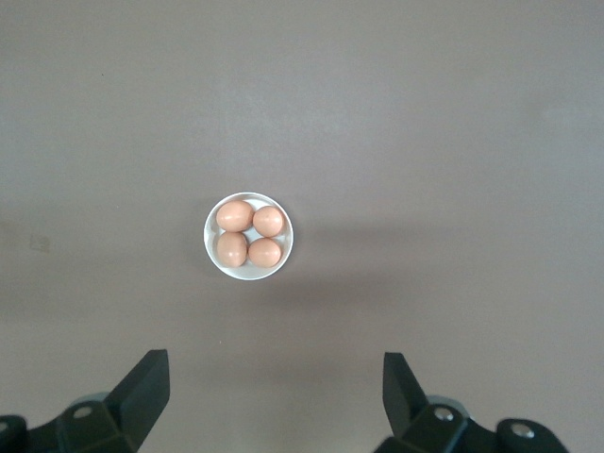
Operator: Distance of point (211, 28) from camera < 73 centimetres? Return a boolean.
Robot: True
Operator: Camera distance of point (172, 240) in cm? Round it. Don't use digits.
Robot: Fifty-three centimetres
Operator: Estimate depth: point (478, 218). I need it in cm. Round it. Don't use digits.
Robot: Fifty-three centimetres
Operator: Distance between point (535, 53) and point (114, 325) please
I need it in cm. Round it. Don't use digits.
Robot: Seventy-two centimetres
